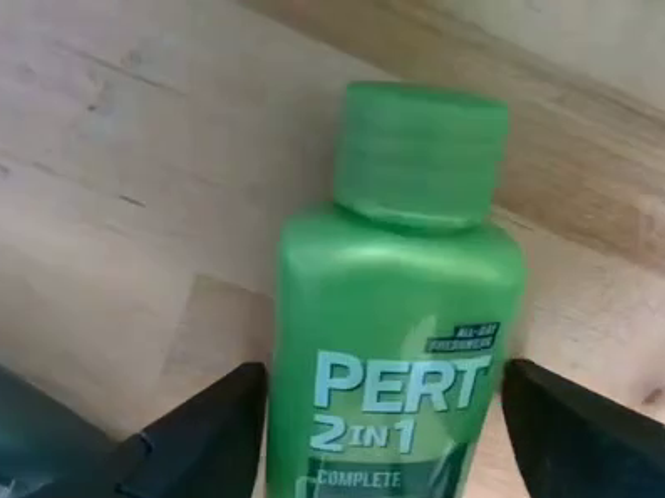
Cropping away the upper part of the picture bit by bit, which of the ribbed cap at pixel [422, 134] or the green bottle at pixel [401, 267] is the last to remain? Return JSON.
Answer: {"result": "the green bottle"}
With y measured downward from the top of the image, whose center has the lower y number, the green bottle at pixel [401, 267] or the ribbed cap at pixel [422, 134]? Return JSON.
Answer: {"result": "the ribbed cap"}
